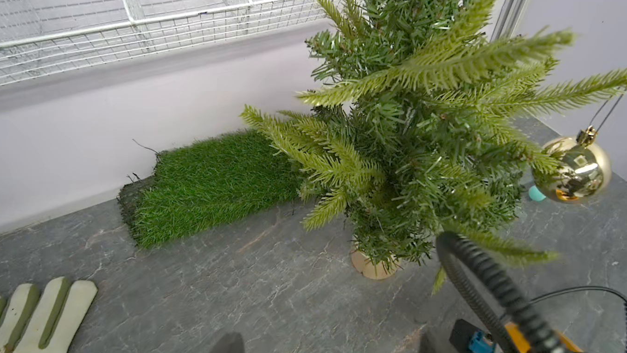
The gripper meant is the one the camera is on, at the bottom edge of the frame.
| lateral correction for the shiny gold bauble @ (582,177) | right |
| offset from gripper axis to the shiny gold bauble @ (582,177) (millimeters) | 219 to the right; 36 down |
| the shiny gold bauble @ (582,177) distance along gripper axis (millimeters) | 173 |
